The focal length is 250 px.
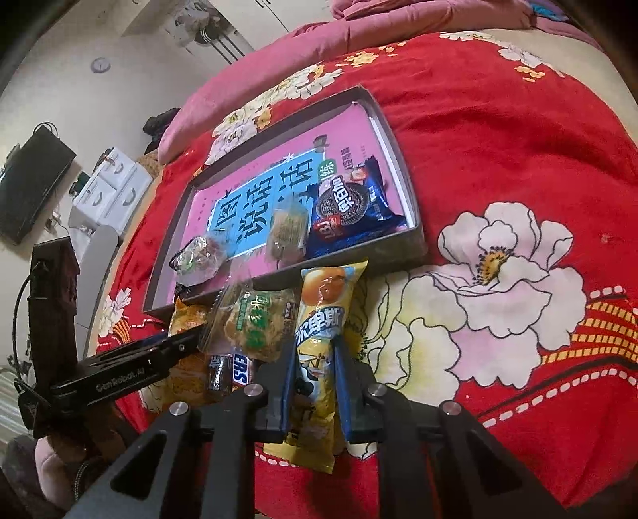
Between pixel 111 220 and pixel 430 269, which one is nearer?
pixel 430 269

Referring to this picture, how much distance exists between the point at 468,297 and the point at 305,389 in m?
0.09

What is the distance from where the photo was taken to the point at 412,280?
5.21 inches

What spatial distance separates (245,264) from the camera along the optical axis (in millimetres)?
215

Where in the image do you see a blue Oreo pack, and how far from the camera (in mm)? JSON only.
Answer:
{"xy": [351, 208], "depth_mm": 146}

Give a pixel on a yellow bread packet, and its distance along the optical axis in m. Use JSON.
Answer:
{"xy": [323, 343], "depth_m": 0.107}

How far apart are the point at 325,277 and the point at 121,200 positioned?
169.4 cm

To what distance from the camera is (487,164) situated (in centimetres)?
13.5

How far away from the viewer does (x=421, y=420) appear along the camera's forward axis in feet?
0.21

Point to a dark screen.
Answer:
(28, 184)

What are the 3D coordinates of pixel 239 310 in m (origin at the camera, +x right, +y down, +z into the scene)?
(-0.047, 0.019, 0.144)

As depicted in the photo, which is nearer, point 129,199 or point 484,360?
point 484,360

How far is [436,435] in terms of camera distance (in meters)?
0.06

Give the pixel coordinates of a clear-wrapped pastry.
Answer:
[259, 323]

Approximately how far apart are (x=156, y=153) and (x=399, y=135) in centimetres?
191.3

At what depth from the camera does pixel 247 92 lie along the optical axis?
48.0 centimetres

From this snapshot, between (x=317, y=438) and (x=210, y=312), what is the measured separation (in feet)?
0.33

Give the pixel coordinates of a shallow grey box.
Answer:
[398,161]

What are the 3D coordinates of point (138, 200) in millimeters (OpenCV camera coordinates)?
(-1177, -525, 1250)

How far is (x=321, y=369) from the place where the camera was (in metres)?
0.10

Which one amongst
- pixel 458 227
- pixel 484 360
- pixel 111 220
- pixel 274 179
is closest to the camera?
pixel 484 360

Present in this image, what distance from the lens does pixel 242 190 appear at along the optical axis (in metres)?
0.28
